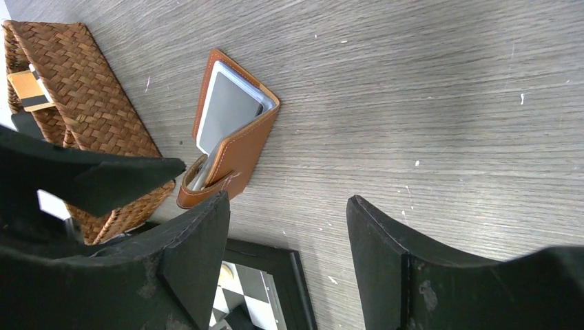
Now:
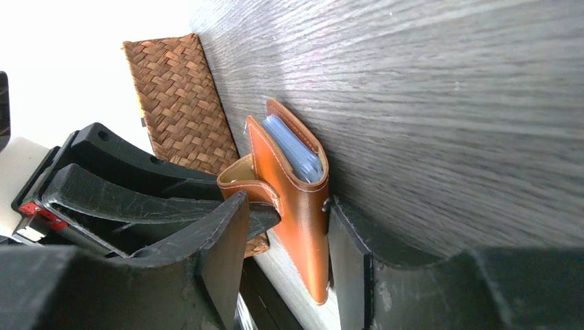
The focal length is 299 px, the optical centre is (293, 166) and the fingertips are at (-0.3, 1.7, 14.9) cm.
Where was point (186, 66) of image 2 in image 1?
[79, 46]
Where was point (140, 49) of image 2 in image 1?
[27, 28]
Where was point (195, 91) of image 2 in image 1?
[91, 67]
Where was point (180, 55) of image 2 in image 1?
[71, 37]
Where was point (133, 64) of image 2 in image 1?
[24, 39]
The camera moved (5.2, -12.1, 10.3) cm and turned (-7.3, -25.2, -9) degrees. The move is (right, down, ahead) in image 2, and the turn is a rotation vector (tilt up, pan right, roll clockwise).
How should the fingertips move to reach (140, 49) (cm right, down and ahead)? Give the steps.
Match in image 1: (27, 28)
Lens distortion: small
Without the rotation = (27, 28) rotated by (7.3, 25.2, 9) degrees = (217, -9)
Parallax in x = 217 − 140 = 77 px
Pixels from centre = 217 − 293 = -76 px
Depth = (focal length × move right − pixels from centre × move ahead) / parallax = (299 × 5.2 − (-76) × 10.3) / 77 = (1554.8 − (-782.8)) / 77 = 2337.6 / 77 = 30.4 cm
Right of the camera ≈ -15.9 cm
Down from the camera ≈ -12.0 cm
From the fingertips = (right, down, depth) − fingertips = (-15.9, -12.0, 30.4) − (-0.3, 1.7, 14.9) = (-15.6, -13.7, 15.5) cm
Would the fingertips close on that exact spot? no
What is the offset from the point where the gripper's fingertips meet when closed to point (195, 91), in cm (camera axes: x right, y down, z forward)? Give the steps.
Match in image 1: (91, 67)
Lens distortion: small
Without the rotation = (91, 67) rotated by (7.3, 25.2, 9) degrees = (258, 24)
Parallax in y = 24 − 91 = -67 px
Pixels from centre = 24 − 166 = -142 px
Depth = (focal length × move down − pixels from centre × move ahead) / parallax = (299 × (-12.1) − (-142) × 10.3) / (-67) = (-3617.9 − (-1462.6)) / (-67) = -2155.3 / (-67) = 32.2 cm
Right of the camera = (x − centre x) × depth / focal length = (195 − 293) × 32.2 / 299 = -10.6 cm
Down from the camera = (y − centre y) × depth / focal length = (91 − 166) × 32.2 / 299 = -8.1 cm
From the fingertips = (right, down, depth) − fingertips = (-10.6, -8.1, 32.2) − (-0.3, 1.7, 14.9) = (-10.3, -9.8, 17.3) cm
Would the fingertips close on that exact spot? no
